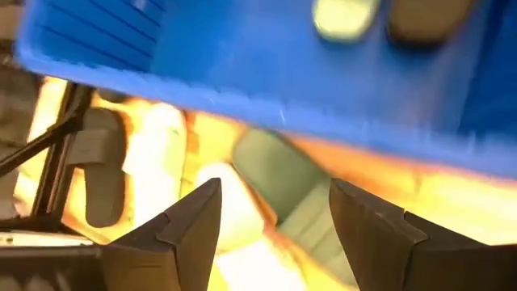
- Work out how far left or right the green slide @ (x=291, y=203) is from the claw.
- Approximately 3.5 centimetres right.
- Forward distance along the tool axis, fingertips to the green slide @ (x=291, y=203)?
- About 21.1 centimetres along the axis.
- How far is the green slide @ (x=291, y=203) from the tool's pointing line, up or down, in the wrist camera image?
- Roughly 14.6 centimetres down.
